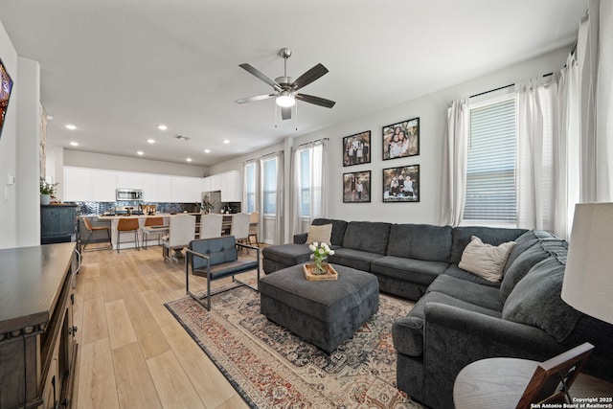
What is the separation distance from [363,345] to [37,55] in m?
4.40

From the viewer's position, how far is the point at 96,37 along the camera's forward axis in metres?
2.16

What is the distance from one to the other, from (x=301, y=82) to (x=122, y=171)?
7228 millimetres

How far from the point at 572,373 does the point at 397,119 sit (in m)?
3.65

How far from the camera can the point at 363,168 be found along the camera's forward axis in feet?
13.7

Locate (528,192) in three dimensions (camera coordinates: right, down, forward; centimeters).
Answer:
(254, -14, 256)

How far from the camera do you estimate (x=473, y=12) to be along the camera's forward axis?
1906mm

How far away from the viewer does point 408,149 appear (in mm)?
3572

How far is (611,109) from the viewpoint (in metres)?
1.23

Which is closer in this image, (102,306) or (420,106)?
(102,306)

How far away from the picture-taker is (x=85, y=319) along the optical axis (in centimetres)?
227

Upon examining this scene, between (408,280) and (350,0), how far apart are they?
278 centimetres

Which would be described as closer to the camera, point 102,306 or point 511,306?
point 511,306

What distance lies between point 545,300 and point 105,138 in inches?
298

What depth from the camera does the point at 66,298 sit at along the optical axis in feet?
4.19

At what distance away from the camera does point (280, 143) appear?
5.85m

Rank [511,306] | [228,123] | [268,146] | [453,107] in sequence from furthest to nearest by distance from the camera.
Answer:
1. [268,146]
2. [228,123]
3. [453,107]
4. [511,306]

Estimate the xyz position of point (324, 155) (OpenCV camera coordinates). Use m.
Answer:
(0.37, -1.02, 4.64)

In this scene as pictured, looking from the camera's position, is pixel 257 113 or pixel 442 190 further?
pixel 257 113

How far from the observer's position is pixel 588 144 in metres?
1.44

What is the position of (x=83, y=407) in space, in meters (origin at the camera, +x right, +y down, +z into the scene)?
(-1.31, 1.20, 1.32)

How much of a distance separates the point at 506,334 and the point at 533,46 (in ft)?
9.79

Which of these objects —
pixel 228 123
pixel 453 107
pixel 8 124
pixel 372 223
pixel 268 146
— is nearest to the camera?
pixel 8 124
